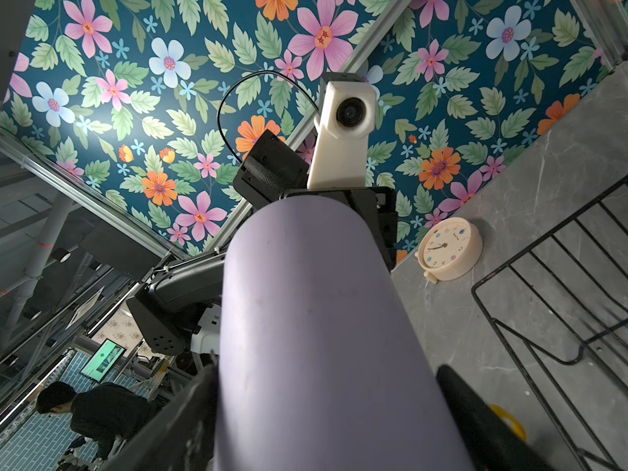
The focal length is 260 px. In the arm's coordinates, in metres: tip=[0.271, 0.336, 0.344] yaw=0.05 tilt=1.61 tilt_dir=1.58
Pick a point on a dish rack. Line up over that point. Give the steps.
Dish rack: at (605, 318)
Where the gripper would land: below the picture
Gap right in the picture ≈ 0.135 m
Gap up in the picture ≈ 0.170 m
Picture right, in the arm's axes = (cos(yaw), sin(yaw)) = (cos(0.05), sin(0.05)) = (0.999, 0.050)
Picture up, in the arm's axes = (-sin(yaw), cos(yaw)) = (-0.050, 0.999)
Move = gap right × picture right + gap up × picture up = 0.135 × (0.999, 0.050) + 0.170 × (-0.050, 0.999) = (0.126, 0.177) m
New position = tip + move = (0.271, 0.336) + (0.126, 0.177) = (0.397, 0.513) m
Distance to move = √(0.126² + 0.177²) = 0.217 m
Already lined up (within 0.02 m)? 0.217 ≥ 0.02, so no
